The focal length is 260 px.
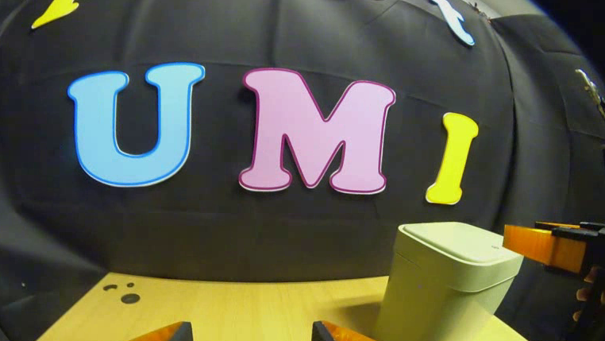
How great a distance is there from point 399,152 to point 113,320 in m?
0.831

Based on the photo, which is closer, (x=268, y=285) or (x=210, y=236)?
(x=210, y=236)

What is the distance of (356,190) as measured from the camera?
0.606 meters

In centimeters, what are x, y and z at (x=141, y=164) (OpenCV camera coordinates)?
(-35.5, -3.0, 49.0)

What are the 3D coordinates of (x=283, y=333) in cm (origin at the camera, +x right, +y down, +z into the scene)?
(-2.5, 38.7, 43.6)

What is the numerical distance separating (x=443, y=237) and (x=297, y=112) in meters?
0.405

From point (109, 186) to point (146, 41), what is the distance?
41.4cm

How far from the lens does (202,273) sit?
1.931 ft

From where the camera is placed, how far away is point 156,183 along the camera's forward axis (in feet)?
1.680

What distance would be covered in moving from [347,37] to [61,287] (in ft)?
3.711

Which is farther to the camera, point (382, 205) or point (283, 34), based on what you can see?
point (382, 205)

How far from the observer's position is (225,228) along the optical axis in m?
0.574

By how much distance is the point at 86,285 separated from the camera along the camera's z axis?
478mm

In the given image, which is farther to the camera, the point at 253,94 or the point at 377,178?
the point at 377,178

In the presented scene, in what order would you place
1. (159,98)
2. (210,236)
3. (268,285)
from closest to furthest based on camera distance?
(159,98)
(210,236)
(268,285)

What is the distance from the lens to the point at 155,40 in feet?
1.484

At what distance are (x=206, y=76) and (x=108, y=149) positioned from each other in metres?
0.295

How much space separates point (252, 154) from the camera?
555 mm

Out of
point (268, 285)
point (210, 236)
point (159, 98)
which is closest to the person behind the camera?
point (159, 98)

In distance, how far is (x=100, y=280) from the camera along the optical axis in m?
0.512

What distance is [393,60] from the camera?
58.7 centimetres

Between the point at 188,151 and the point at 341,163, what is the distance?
347 mm

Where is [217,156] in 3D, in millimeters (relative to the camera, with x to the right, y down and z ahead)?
(-186, -40, 539)
